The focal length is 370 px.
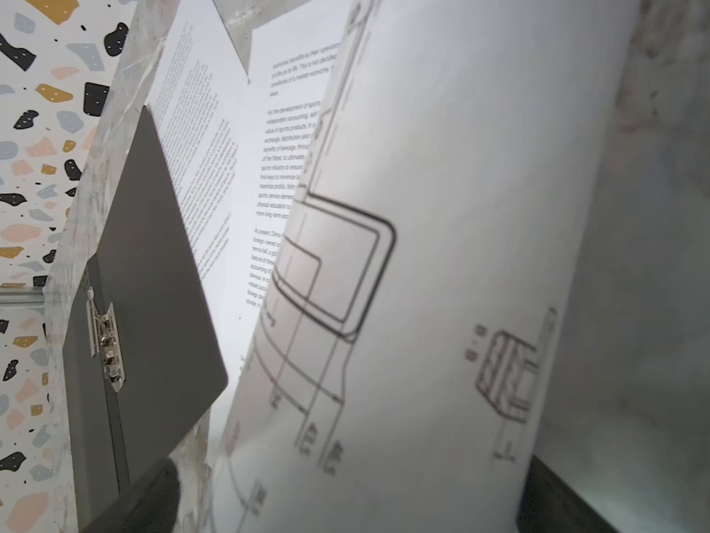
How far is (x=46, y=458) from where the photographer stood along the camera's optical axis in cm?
71.2

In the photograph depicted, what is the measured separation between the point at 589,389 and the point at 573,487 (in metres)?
0.029

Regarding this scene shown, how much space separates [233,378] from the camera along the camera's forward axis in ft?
0.819

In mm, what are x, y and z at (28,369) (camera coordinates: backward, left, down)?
(-760, 698, 205)

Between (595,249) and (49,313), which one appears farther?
(49,313)

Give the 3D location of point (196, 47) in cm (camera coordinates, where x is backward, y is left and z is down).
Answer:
(-31.3, 13.8, -17.8)

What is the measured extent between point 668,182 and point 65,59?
2.156ft

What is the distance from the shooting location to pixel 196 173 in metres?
0.302

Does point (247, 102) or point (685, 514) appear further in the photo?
point (247, 102)

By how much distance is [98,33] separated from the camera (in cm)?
47.3

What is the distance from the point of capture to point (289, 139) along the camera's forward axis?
21.9 cm

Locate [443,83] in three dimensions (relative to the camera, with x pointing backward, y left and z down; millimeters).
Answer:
(-72, -17, -33)

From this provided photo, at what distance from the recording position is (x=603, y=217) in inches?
4.44

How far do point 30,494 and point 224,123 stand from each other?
824 millimetres

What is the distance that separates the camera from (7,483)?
2.168 ft

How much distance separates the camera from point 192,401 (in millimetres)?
288

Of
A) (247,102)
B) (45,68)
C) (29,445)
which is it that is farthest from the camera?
(29,445)

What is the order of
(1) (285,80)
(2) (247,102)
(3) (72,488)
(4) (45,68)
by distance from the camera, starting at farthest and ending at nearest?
1. (3) (72,488)
2. (4) (45,68)
3. (2) (247,102)
4. (1) (285,80)

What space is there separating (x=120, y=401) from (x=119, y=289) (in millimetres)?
119

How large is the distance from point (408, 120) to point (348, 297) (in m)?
0.035

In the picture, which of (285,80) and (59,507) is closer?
(285,80)

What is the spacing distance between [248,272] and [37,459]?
0.803 metres

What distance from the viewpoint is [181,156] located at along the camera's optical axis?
32.3 centimetres
